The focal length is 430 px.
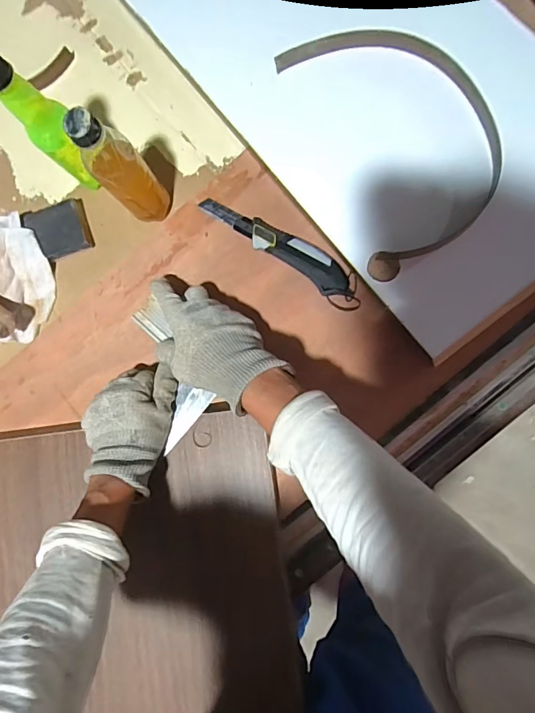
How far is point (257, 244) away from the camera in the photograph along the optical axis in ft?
1.689

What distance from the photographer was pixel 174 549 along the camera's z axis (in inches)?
19.18

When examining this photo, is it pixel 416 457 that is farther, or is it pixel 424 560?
pixel 416 457

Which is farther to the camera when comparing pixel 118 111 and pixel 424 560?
pixel 118 111

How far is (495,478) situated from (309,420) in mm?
946

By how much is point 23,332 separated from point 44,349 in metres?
0.041

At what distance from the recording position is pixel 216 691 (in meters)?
0.472

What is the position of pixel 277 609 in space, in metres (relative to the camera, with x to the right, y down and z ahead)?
(0.010, 0.267, 0.459)

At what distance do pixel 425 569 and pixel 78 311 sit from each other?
0.479 m

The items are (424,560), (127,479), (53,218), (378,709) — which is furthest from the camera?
(53,218)

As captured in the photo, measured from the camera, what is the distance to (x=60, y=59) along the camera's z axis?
1.909 ft

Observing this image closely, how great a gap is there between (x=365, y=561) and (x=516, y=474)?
97.0 cm

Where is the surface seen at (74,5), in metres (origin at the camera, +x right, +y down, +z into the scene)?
(-0.264, -0.482, 0.595)

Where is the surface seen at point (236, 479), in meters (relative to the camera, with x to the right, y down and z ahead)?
(-0.034, 0.138, 0.485)

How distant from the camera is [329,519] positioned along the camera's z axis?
0.332 m

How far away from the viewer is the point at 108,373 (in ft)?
1.764

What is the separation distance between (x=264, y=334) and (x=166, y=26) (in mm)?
418

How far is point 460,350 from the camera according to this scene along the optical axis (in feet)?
1.569

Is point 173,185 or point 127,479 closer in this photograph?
point 127,479

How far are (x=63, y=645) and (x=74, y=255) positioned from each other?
449 mm

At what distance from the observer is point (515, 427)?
1.094 meters

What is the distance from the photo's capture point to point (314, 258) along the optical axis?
499mm

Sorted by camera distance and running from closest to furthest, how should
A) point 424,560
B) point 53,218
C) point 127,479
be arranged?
point 424,560 → point 127,479 → point 53,218
